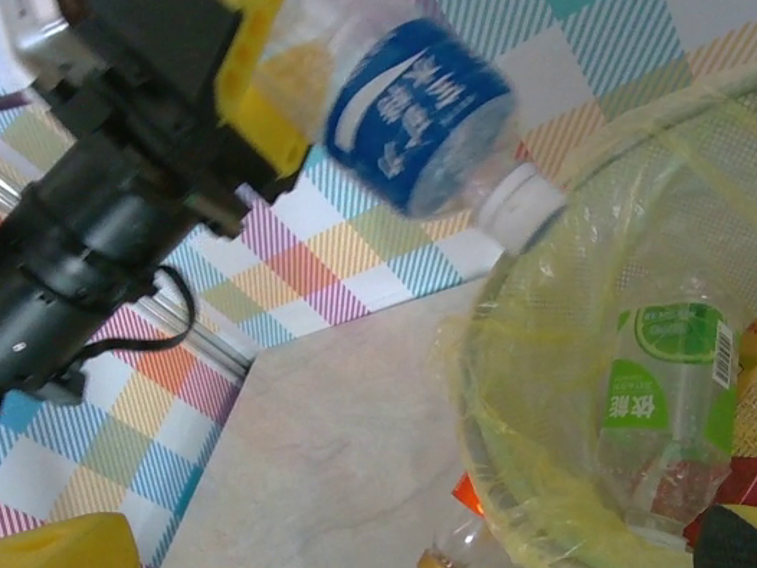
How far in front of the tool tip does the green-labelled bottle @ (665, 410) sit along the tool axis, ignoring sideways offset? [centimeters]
~17.1 centimeters.
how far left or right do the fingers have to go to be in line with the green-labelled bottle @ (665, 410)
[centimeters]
12.9 centimeters to the right.
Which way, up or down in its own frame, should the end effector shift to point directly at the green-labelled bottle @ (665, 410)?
Down.
